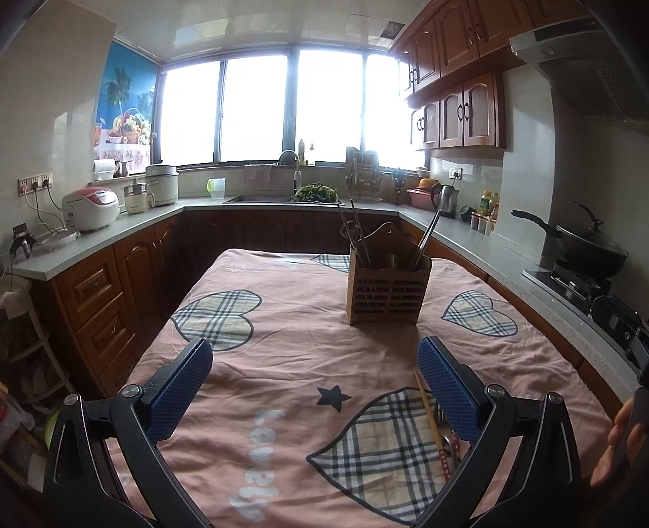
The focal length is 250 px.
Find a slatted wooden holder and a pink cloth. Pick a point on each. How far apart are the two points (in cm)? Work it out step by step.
Slatted wooden holder: at (379, 295), depth ~ 44.4 cm
Pink cloth: at (239, 446), depth ~ 21.7 cm
Difference in the image plane ~ 25.0 cm
Depth difference = 44.4 - 21.7 = 22.7 cm
Total distance = sqrt(difference in the image plane**2 + depth difference**2) = sqrt(25.0**2 + 22.7**2) = 33.8 cm
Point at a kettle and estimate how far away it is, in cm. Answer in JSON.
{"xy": [442, 195], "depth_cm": 151.5}
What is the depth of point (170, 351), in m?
0.34
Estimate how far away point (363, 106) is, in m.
1.91
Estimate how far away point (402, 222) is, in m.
1.46
